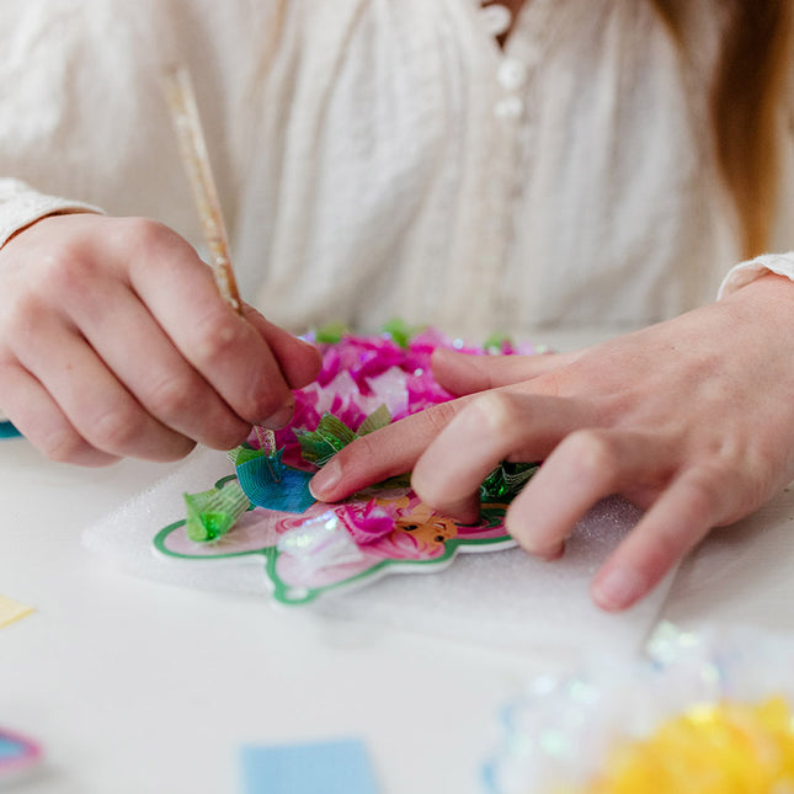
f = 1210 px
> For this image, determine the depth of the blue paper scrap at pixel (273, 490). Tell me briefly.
Depth: 37.8 cm.
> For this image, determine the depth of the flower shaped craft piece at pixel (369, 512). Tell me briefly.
Close to 35.9 cm.
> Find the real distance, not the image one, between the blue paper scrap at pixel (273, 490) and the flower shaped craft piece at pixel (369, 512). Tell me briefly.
About 3.6 cm, straight-line.
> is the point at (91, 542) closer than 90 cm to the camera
Yes
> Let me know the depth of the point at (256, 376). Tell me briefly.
Estimated at 35.6 cm.
